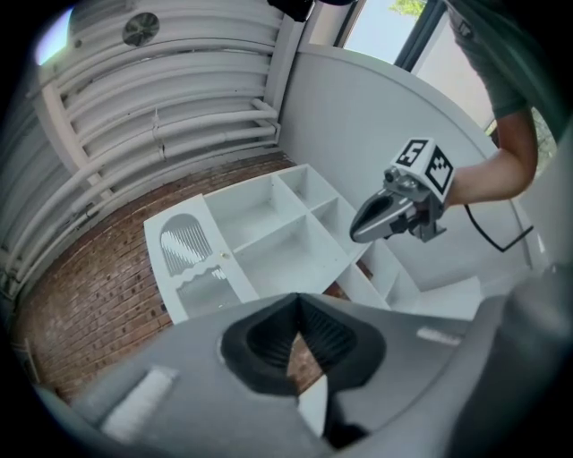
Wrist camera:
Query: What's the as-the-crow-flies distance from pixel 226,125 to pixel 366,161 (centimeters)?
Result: 120.7 cm
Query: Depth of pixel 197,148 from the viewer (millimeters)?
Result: 868 mm
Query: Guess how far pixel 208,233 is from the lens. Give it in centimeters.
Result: 50.7 cm
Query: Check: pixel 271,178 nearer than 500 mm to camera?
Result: no
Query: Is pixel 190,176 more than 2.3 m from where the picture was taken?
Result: no
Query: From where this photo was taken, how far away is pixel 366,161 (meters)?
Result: 0.874 m
